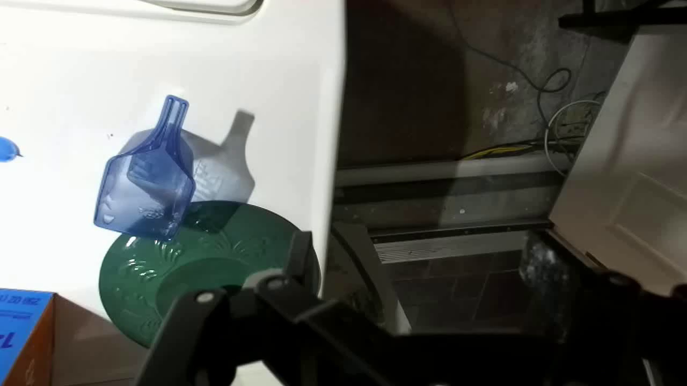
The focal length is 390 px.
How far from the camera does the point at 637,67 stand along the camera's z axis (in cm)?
133.7

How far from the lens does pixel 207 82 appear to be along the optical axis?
1.167ft

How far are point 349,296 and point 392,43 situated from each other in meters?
0.779

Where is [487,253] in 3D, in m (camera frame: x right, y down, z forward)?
(0.620, 0.256, 1.715)

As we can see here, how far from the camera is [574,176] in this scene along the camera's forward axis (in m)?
1.593

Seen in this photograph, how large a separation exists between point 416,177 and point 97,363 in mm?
1195

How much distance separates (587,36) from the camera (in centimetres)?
134.1

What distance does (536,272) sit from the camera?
148 mm

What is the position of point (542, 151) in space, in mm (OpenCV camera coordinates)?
(787, -175, 1568)

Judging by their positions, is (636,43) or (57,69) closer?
(57,69)

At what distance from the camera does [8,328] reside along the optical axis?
374 mm

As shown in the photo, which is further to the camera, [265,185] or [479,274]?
[479,274]

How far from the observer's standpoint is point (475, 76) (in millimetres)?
1338

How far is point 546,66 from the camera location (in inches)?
53.97

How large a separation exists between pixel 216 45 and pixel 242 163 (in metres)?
0.115

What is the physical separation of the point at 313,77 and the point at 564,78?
135.2cm

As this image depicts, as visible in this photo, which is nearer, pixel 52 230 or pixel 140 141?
pixel 140 141
